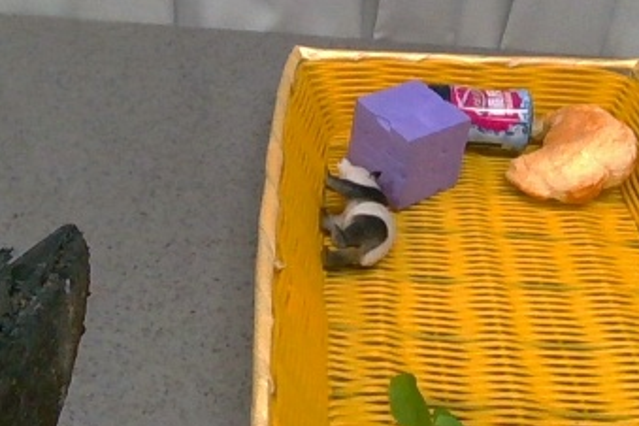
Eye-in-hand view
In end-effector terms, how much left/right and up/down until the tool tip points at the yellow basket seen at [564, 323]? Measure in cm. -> right: 13.3 cm and down: 26.5 cm
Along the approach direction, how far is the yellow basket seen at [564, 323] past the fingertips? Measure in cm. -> 24.8 cm
